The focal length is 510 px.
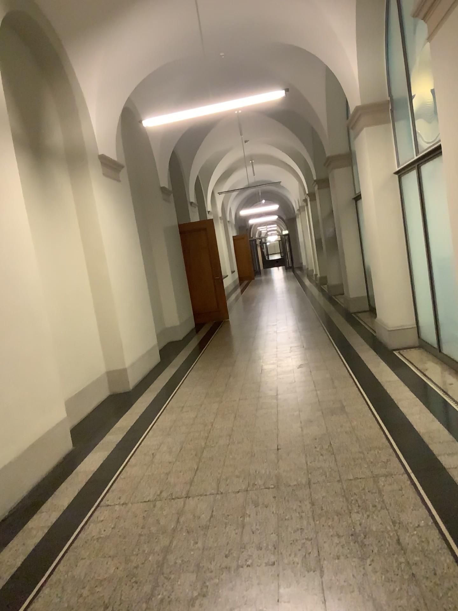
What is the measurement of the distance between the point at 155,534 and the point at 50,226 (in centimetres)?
313

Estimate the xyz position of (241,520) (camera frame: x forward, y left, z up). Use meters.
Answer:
(2.91, -0.06, -1.24)

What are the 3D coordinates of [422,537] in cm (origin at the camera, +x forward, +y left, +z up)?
(251, -95, -115)

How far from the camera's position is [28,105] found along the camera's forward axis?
470 cm

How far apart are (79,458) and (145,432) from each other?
635 millimetres

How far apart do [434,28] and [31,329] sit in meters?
3.75

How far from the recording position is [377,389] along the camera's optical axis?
4.86 metres

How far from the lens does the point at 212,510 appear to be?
10.0ft

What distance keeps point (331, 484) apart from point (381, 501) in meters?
0.36

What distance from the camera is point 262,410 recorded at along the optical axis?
4.74 m

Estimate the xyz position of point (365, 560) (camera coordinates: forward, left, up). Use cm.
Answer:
(239, -64, -121)

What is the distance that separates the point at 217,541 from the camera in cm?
273

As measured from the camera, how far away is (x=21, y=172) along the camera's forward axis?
434 centimetres

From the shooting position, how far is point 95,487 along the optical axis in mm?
3678

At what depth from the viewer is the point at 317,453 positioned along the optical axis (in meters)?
3.66

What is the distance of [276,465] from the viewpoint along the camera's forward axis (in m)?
3.56

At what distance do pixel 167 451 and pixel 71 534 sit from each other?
1.17 m
